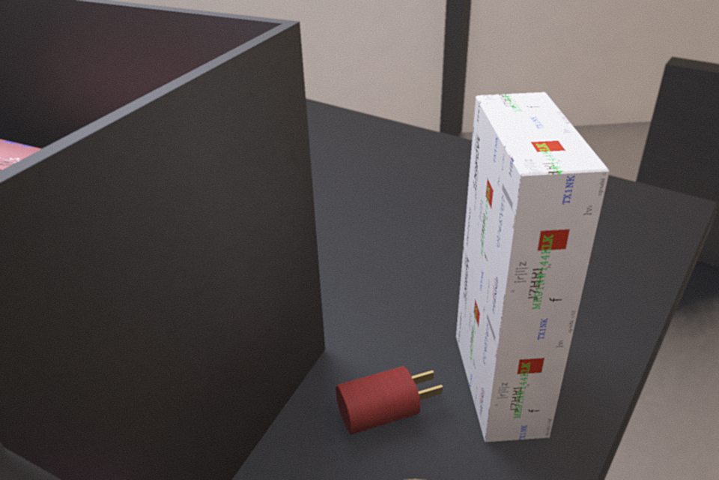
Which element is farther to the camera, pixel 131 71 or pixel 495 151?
pixel 131 71

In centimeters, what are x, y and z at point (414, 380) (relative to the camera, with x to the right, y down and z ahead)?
(3.4, 8.7, 38.9)

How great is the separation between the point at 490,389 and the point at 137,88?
0.265 metres

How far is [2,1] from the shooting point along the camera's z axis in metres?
0.380

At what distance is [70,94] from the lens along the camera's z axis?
15.63 inches

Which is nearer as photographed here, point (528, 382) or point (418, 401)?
point (528, 382)

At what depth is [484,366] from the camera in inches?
13.93

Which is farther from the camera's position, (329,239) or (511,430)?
(329,239)

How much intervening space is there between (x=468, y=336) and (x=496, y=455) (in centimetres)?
7.3

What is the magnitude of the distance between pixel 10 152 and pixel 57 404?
0.638 ft

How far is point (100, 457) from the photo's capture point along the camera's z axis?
0.245m

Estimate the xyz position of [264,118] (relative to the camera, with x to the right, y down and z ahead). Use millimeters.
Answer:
(-45, -57, 297)

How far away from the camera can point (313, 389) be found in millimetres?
402

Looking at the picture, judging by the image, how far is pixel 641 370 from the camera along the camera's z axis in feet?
1.341

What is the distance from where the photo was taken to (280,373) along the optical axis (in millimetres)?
375

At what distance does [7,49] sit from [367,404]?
317 millimetres

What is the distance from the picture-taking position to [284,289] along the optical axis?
35.6 centimetres
